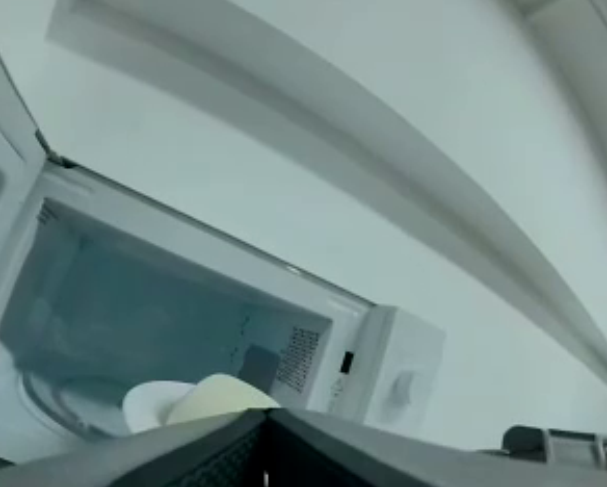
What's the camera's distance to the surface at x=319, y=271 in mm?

708

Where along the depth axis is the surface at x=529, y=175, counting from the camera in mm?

1030

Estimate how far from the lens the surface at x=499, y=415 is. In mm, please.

1062

